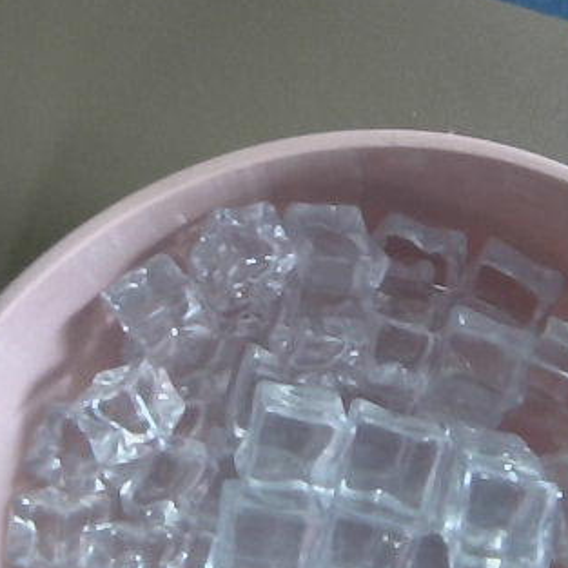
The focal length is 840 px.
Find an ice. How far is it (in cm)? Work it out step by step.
Location: (396, 458)
Opposite edges: (378, 511), (407, 416)
Span in the image = √((407 − 378)² + (511 − 416)²) = 99 px
True span ≈ 2.4 cm
Distance = focal length × true span / span in the image = 840 × 2.4 / 99 = 20.4 cm
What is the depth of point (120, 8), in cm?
25.9
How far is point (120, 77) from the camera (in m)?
0.259
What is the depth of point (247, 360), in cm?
21.3
